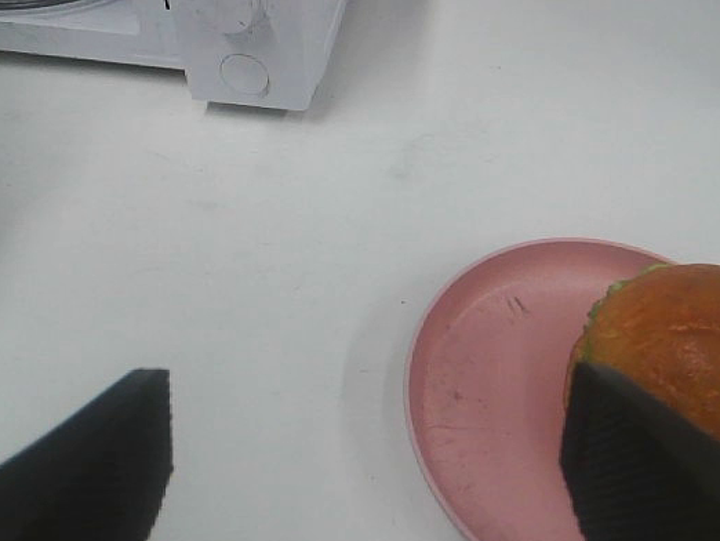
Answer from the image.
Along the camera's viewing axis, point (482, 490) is 354 millimeters out.
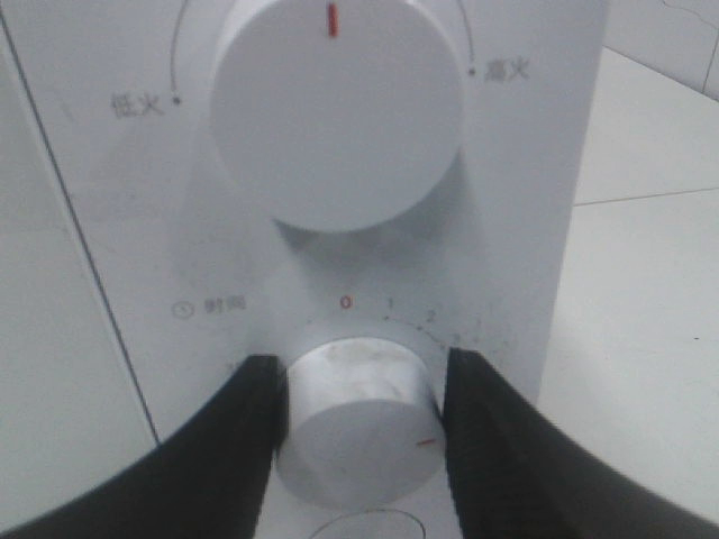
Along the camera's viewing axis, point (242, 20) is 74 millimeters out.
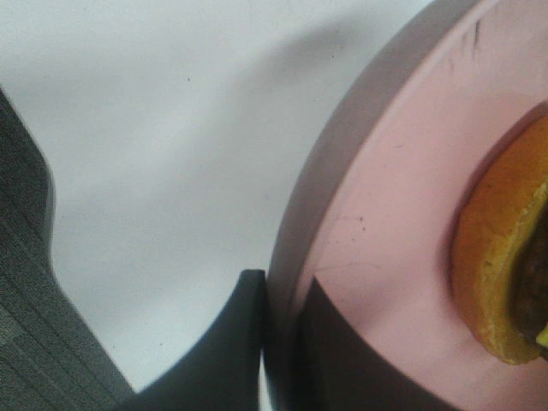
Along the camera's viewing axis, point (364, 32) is 255 millimeters out.
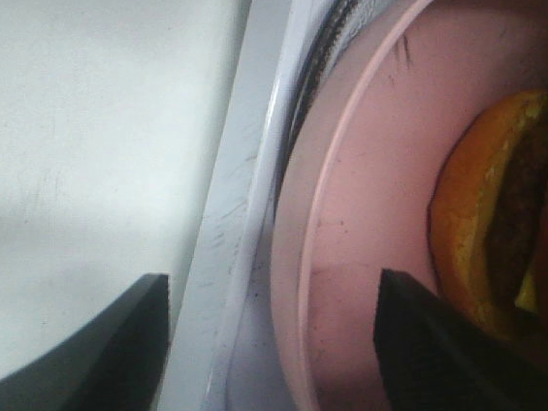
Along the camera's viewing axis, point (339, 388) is 178 millimeters out.
